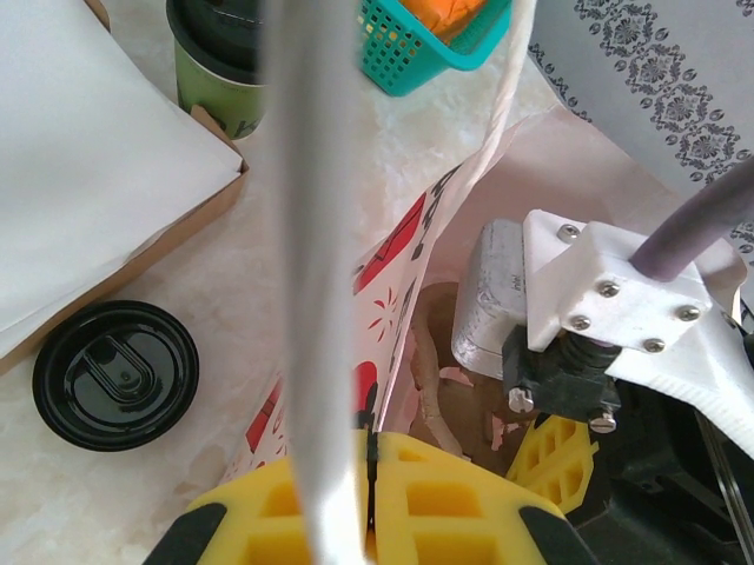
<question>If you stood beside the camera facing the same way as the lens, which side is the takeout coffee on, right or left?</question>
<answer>Left.</answer>
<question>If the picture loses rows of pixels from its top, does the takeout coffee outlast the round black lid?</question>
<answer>No.</answer>
